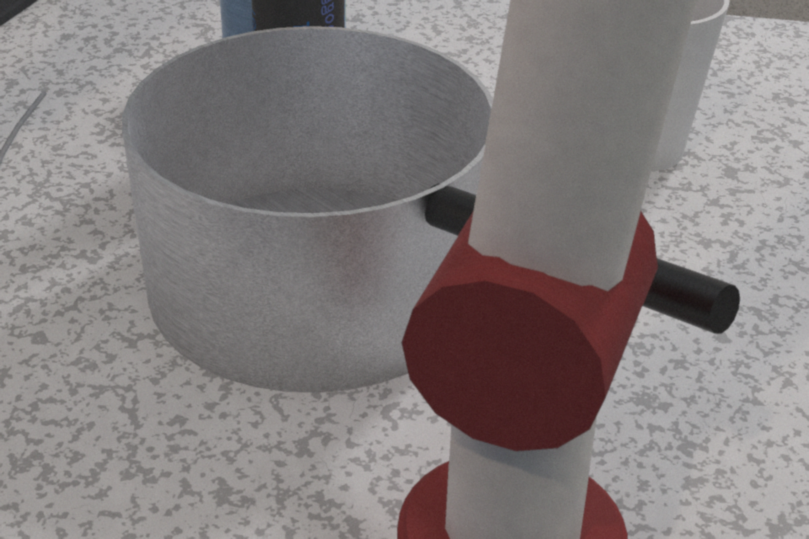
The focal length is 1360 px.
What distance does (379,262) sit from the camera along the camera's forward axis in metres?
0.677

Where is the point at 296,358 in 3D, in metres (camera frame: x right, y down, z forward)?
(-0.056, 0.046, 0.706)

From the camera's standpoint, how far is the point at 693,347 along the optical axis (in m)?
0.758

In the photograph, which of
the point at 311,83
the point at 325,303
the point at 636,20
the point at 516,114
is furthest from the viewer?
the point at 311,83

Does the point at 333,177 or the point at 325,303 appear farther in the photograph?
the point at 333,177

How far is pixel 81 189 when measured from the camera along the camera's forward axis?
0.872 meters

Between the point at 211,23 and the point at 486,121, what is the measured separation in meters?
0.387

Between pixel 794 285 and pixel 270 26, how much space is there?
360mm

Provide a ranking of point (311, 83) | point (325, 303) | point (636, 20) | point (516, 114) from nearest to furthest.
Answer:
point (636, 20) < point (516, 114) < point (325, 303) < point (311, 83)

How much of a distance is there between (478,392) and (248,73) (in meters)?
0.367

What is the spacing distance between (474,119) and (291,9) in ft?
0.517

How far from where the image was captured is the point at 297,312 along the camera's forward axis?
68.7 cm

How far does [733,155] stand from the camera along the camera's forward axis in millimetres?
922

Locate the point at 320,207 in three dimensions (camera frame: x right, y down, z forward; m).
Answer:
(-0.053, -0.039, 0.854)

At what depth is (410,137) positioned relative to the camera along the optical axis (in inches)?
32.69

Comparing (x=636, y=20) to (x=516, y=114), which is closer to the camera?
(x=636, y=20)

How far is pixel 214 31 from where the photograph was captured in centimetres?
105.2

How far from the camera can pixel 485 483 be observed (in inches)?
21.71

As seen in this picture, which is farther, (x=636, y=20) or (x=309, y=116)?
(x=309, y=116)

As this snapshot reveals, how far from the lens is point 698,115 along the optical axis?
96.3 centimetres

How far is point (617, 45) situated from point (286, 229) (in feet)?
0.875

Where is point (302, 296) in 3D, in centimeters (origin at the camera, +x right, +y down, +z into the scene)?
(-5.1, 1.4, 68.1)

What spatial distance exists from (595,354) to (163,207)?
28.5 cm
